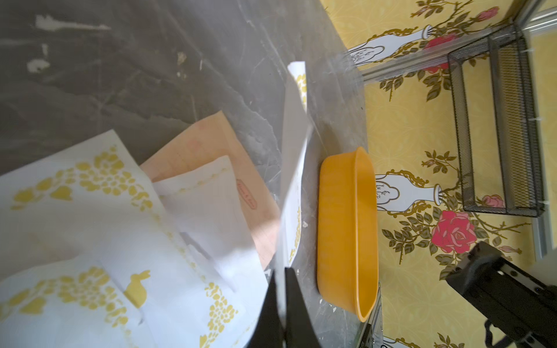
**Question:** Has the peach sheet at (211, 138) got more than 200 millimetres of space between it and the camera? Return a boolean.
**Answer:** false

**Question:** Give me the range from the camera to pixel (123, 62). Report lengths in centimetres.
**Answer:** 11.4 centimetres or so.

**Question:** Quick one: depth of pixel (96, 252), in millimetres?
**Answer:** About 92 millimetres.

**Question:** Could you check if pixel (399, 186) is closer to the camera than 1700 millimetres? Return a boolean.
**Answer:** true

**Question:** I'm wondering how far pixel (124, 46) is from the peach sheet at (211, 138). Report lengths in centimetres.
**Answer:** It's about 6.8 centimetres.

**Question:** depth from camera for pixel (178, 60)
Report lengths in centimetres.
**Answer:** The camera is 14.1 centimetres from pixel (178, 60).

